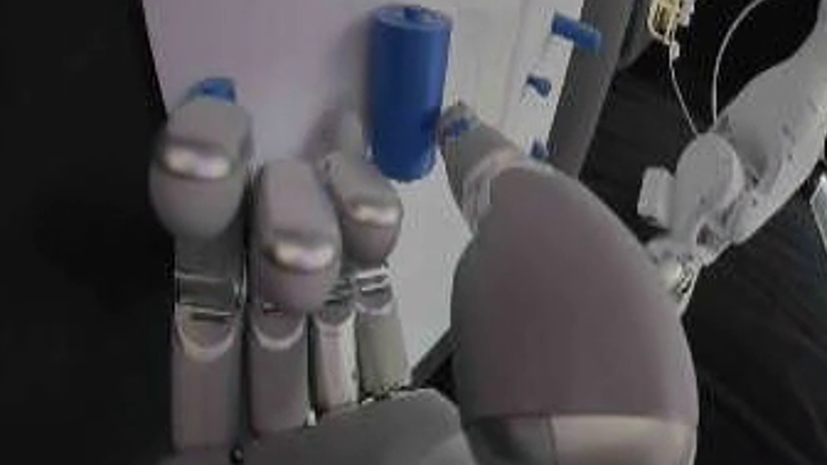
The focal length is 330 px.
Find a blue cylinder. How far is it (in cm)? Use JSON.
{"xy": [409, 45], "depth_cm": 12.0}
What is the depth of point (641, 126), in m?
1.95
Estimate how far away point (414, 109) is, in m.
0.13
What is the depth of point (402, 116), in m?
0.14
